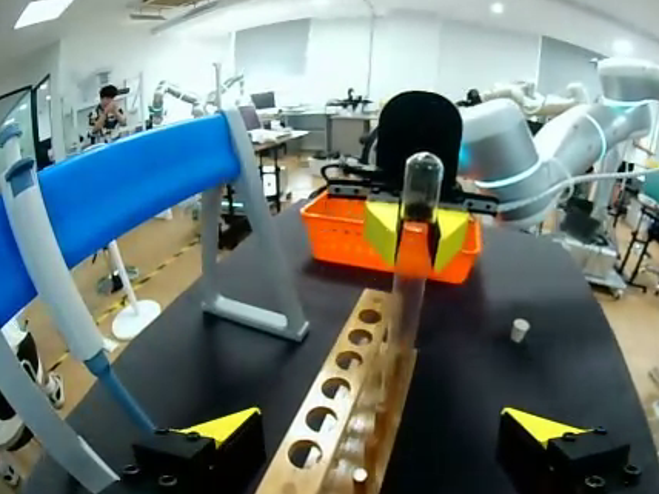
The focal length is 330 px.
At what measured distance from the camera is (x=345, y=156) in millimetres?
4179

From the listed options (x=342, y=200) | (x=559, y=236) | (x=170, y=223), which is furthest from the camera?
(x=170, y=223)

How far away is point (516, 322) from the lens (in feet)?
1.208

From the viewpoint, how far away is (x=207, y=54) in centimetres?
501.2

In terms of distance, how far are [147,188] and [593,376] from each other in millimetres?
527

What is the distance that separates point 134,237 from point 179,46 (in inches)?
150.86

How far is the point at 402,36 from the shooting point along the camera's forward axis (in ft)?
14.157

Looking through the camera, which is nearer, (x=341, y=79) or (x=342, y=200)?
(x=342, y=200)

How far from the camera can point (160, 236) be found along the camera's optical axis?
2.630 m

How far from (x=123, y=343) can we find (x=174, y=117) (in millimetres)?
3632

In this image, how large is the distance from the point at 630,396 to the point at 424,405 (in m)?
0.291

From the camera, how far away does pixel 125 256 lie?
92.39 inches

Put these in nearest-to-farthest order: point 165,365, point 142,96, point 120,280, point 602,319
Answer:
point 165,365 → point 602,319 → point 120,280 → point 142,96

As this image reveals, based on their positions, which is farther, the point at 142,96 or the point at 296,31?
the point at 296,31

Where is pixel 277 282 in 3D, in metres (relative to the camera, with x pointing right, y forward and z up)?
(-0.059, 0.369, -0.039)

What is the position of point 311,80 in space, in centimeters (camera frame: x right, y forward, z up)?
(-39.4, 515.9, 288.9)

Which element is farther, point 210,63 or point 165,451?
point 210,63

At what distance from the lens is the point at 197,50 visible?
15.689 feet

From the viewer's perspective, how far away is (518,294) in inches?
18.32

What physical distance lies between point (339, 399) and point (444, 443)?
0.423ft

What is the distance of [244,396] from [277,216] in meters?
0.499

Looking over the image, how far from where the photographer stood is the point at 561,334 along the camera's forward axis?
1.224ft

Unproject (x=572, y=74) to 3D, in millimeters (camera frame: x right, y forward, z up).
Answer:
(3547, 3543, 2919)
